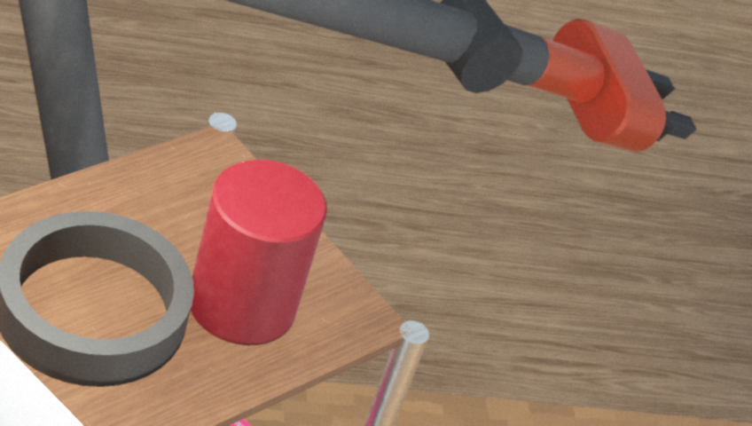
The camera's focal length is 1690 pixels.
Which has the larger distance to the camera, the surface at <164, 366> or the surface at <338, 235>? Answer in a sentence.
Looking at the surface at <164, 366> and the surface at <338, 235>, the one further back is the surface at <338, 235>.
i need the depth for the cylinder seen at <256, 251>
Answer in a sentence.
The camera sees the cylinder seen at <256, 251> at a depth of 0.81m.
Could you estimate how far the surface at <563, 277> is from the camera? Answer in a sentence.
The distance between the camera and the surface at <563, 277> comes out to 2.79m.
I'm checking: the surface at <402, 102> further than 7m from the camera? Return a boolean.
False
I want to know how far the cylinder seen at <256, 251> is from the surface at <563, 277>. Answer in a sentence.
The distance of the cylinder seen at <256, 251> from the surface at <563, 277> is about 2.02m.
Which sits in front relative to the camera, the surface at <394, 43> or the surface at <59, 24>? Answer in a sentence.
Checking the surface at <394, 43> against the surface at <59, 24>, the one with less depth is the surface at <59, 24>.
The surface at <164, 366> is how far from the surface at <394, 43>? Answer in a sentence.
The actual distance between the surface at <394, 43> and the surface at <164, 366> is close to 0.51m.
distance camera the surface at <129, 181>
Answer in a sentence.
The surface at <129, 181> lies at roughly 0.92m from the camera.
